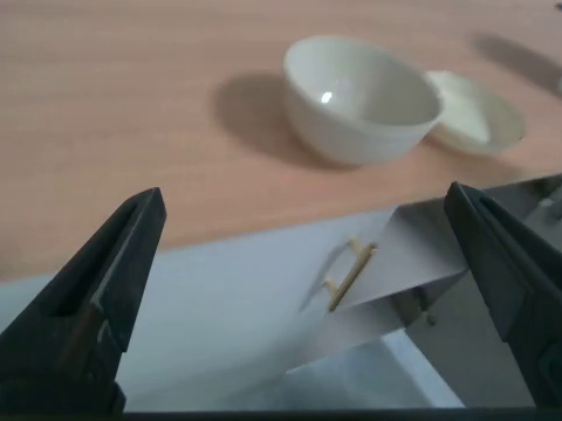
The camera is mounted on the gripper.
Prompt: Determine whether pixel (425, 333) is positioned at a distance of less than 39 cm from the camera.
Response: No

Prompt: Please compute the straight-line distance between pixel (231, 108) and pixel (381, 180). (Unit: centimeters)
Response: 14.8

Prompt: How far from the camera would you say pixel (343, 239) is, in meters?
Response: 0.373

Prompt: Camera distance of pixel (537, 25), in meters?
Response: 0.778

